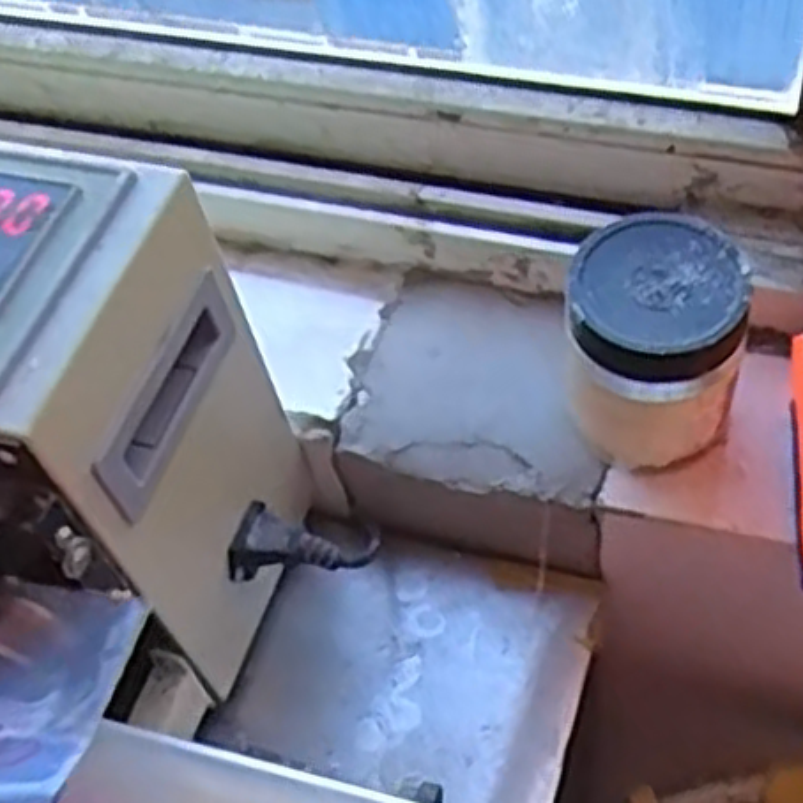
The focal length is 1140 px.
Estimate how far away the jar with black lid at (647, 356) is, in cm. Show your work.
Opposite edges: (654, 212), (654, 469)
Actual size ≈ 12.4 cm
Size in pixels = 469 − 212 = 257 px
Distance from the camera = focal length × actual size ÷ size in pixels = 1140 × 12.4 ÷ 257 = 55.0 cm
